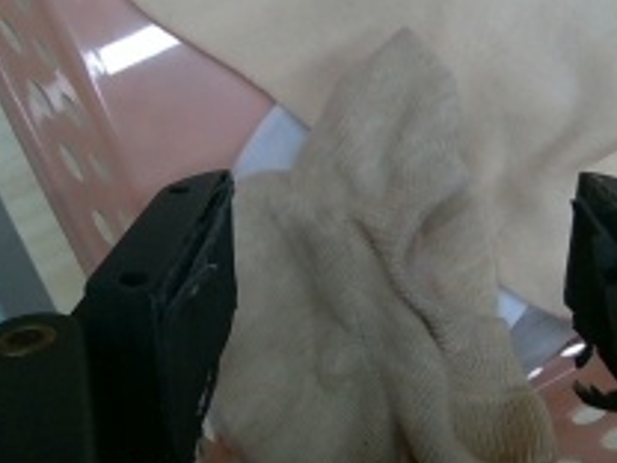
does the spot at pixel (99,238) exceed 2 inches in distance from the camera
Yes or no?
Yes

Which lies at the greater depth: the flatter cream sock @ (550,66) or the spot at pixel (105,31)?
spot at pixel (105,31)

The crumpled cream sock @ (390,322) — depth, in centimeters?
14.4

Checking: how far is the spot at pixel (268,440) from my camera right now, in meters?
0.149

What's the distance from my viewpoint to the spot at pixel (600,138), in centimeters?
14.7

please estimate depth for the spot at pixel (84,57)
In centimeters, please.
17.2

